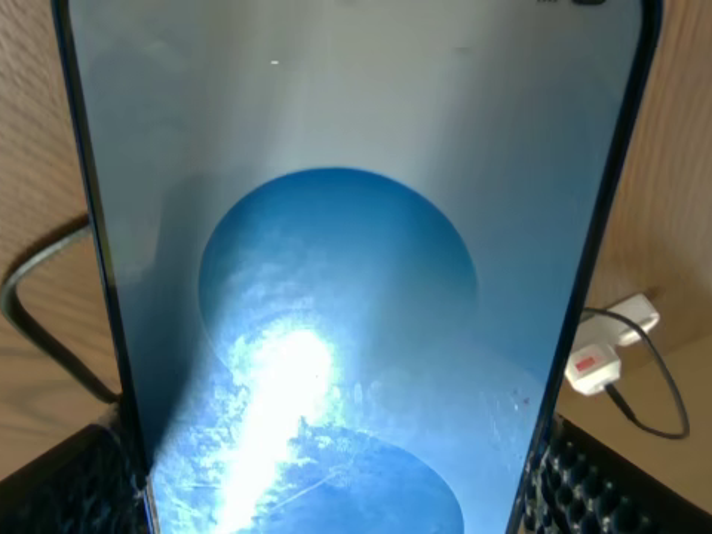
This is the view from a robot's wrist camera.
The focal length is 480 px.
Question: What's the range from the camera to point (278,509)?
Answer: roughly 94 millimetres

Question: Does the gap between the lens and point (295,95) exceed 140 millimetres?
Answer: no

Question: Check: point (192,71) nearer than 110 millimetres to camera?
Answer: yes

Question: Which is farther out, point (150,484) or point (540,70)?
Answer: point (150,484)

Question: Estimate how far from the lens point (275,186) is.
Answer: roughly 70 millimetres

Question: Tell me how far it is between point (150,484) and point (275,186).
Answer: roughly 62 millimetres

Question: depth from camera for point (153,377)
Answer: roughly 81 millimetres

